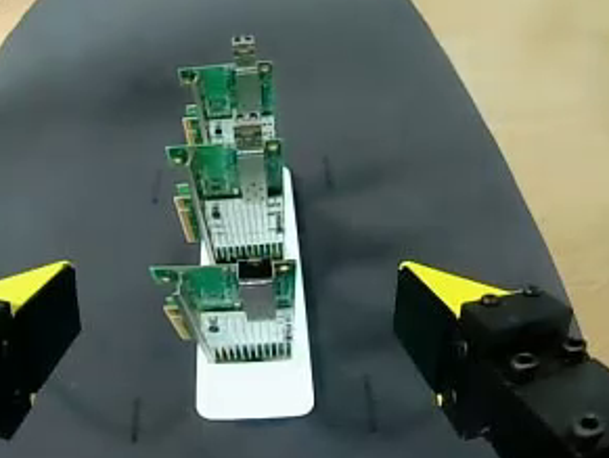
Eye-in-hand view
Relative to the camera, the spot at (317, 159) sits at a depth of 0.42 m.
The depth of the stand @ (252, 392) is 0.29 m.
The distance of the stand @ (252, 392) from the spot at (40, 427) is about 0.16 m.
